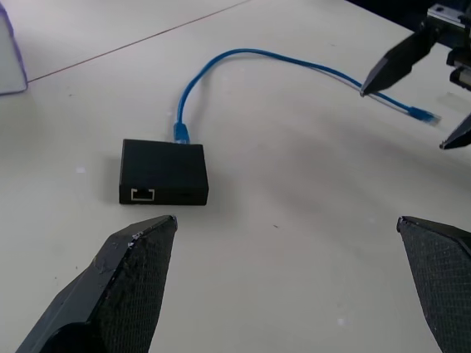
Operator: How wide is the small black box, for grasping purposes? Use centimetres.
Robot: The estimated width of the small black box is 5.3 centimetres.
Operator: From the camera, how far is the small black box? Use centimetres.
Robot: The camera sees the small black box at a depth of 20.9 centimetres.
